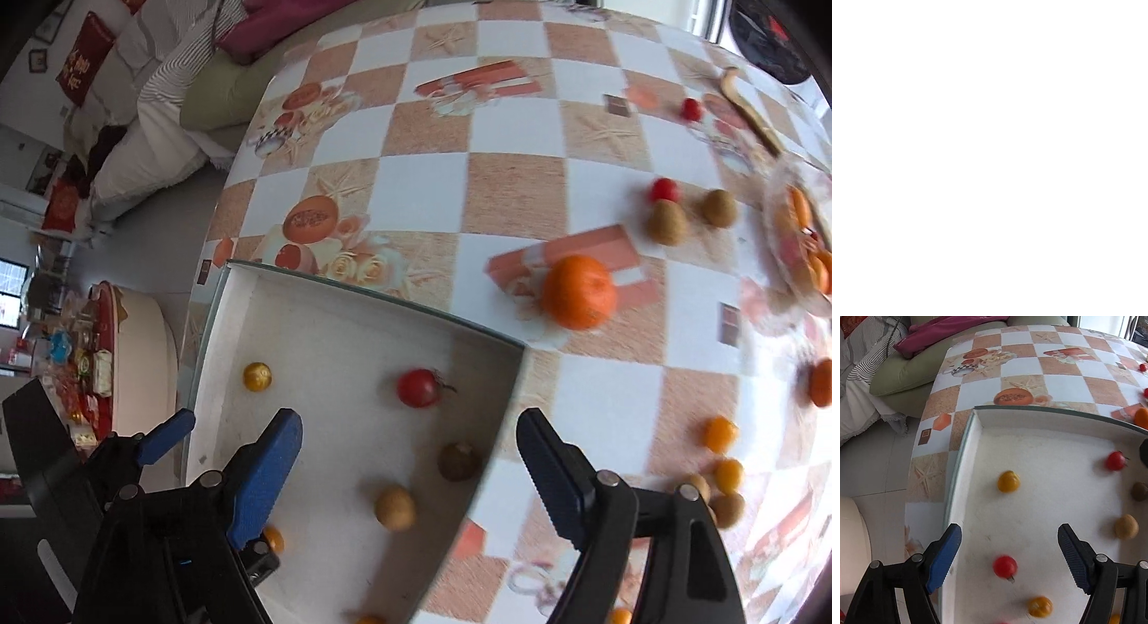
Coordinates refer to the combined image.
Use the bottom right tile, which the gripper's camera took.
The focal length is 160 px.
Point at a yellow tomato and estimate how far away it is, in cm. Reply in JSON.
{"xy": [1008, 481], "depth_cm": 14.6}
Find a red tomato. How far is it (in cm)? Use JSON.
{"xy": [1115, 460], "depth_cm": 14.0}
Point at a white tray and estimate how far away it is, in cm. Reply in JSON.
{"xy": [979, 420], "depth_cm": 17.2}
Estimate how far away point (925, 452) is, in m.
0.192
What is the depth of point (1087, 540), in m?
0.139
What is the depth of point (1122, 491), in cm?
14.6
